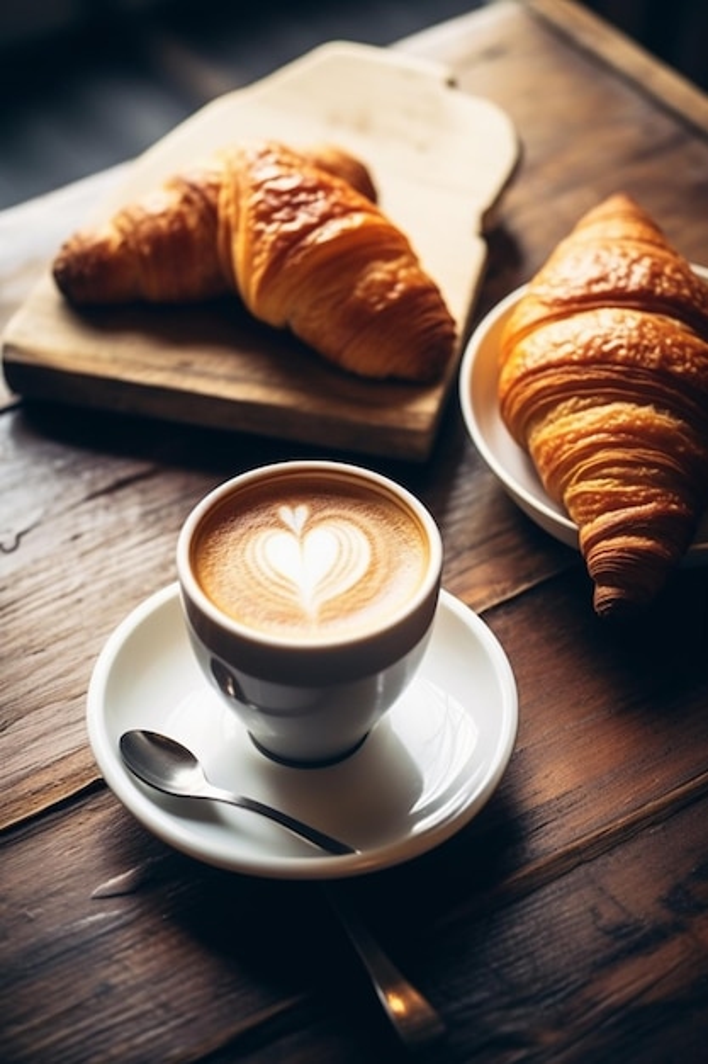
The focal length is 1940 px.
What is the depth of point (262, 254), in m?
0.812
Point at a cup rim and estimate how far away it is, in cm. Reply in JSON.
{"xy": [289, 639], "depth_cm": 59.8}
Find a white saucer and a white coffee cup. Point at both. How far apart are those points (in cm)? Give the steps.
White saucer: at (335, 799), depth ≈ 63.9 cm
White coffee cup: at (309, 600), depth ≈ 61.7 cm
Gap across the image ≈ 6.7 cm
Depth gap = 63.9 - 61.7 = 2.2 cm
Straight-line distance = sqrt(gap across the image^2 + depth gap^2) = sqrt(6.7^2 + 2.2^2) = 7.1 cm
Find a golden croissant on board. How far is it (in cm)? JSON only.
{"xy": [274, 257], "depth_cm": 80.8}
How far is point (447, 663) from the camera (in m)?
0.678
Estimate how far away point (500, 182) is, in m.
0.927
